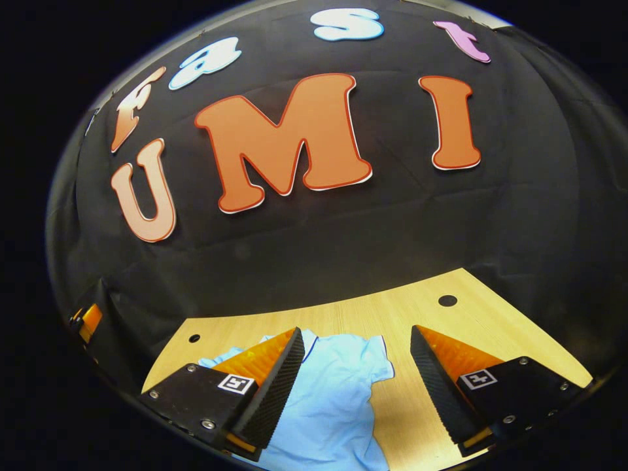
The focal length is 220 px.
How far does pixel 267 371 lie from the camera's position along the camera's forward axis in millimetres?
86

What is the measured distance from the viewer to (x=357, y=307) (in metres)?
0.548

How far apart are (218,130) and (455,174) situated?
23.77 inches

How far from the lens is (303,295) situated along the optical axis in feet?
1.992

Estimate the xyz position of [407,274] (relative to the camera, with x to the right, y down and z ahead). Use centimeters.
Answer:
(27.3, 13.2, 56.5)

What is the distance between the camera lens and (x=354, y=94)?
36.1 centimetres

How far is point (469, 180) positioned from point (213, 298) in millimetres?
887

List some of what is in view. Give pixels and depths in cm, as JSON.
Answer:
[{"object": "wooden table", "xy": [389, 314], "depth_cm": 47.3}, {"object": "light blue shirt", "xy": [330, 392], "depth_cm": 28.3}]

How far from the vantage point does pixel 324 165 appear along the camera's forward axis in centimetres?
43.9

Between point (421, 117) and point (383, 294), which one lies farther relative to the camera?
point (383, 294)

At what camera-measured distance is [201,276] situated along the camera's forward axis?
0.586 meters

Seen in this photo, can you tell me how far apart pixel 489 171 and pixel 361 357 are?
2.111 feet

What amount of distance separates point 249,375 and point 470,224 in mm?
649

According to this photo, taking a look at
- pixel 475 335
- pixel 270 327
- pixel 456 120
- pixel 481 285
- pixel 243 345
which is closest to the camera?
pixel 475 335

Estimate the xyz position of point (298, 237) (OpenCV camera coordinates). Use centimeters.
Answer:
(-3.9, 0.6, 53.1)

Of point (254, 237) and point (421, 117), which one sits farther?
point (254, 237)

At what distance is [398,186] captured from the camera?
0.459 metres

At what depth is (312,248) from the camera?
539 mm
